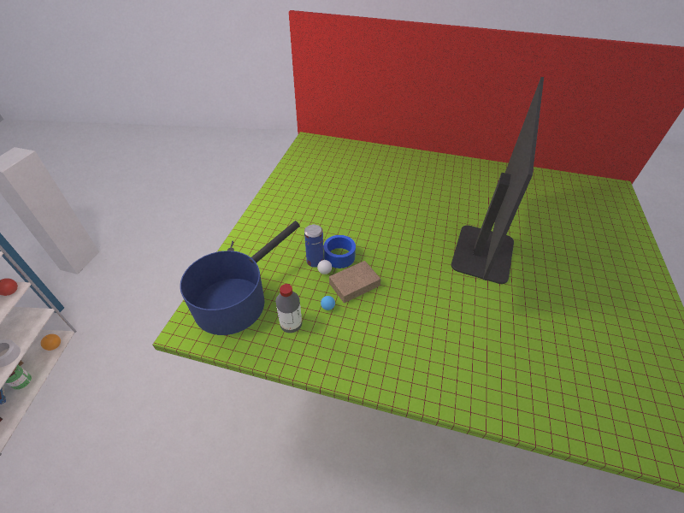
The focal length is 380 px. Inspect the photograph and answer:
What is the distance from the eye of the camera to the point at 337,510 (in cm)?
150.9

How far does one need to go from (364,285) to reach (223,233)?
1745 mm

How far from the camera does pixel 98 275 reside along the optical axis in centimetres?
231.9

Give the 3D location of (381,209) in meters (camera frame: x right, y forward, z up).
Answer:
(0.141, 1.367, 0.165)

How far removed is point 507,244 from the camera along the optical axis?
4.061 ft

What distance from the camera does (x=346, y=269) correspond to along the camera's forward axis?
1125 millimetres

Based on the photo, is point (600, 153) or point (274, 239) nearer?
point (274, 239)

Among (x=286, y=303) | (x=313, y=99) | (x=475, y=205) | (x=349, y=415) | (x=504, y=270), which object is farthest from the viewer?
(x=349, y=415)

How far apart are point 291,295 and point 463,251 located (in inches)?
23.14

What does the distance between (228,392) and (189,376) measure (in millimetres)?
221

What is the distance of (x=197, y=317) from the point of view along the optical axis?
3.187 ft

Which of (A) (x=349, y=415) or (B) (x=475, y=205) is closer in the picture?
(B) (x=475, y=205)

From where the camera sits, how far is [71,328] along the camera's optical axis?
201.6 centimetres

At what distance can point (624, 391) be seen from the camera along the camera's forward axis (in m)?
0.914

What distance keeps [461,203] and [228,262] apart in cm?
84.3

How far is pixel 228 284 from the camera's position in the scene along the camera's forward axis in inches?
44.05

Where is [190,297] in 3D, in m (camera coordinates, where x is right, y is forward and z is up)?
(-0.408, 1.034, -0.109)
